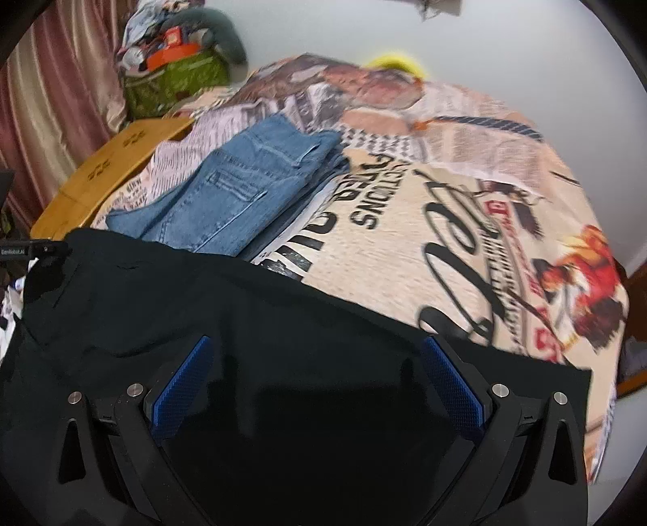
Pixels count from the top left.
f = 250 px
am i right that the spot at (214, 83) is further from camera than the spot at (398, 180)
(yes/no)
yes
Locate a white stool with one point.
no white stool in view
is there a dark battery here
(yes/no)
no
Give a pixel on the bed, and its distance along the optical axis in centimetres.
(404, 259), 17 cm
